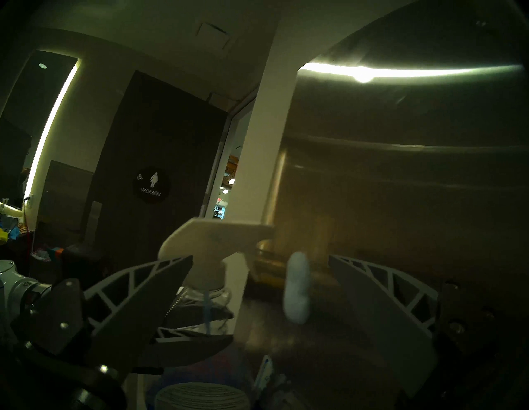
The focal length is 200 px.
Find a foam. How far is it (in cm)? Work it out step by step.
Location: (297, 289)
Edges: (295, 323), (298, 251)
Apparent size = √((298 − 295)² + (323 − 251)²) = 72 px
Physical size ≈ 7.0 cm
Depth = focal length × physical size / apparent size = 200 × 7.0 / 72 = 19.4 cm
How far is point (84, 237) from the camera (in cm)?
136.7
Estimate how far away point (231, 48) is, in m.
1.458
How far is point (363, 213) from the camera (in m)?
0.158
